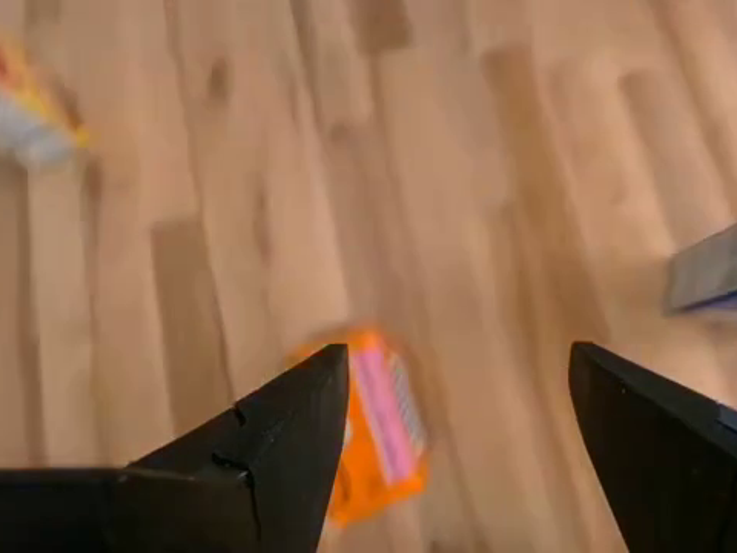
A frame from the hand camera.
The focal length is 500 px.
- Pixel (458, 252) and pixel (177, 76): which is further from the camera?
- Pixel (177, 76) is further away.
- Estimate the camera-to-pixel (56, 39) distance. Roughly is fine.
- Close to 42 centimeters.
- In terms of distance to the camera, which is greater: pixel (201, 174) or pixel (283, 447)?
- Pixel (201, 174), it's more distant.
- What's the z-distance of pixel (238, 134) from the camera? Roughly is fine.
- 38 centimeters.
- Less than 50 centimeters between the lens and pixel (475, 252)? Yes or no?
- Yes
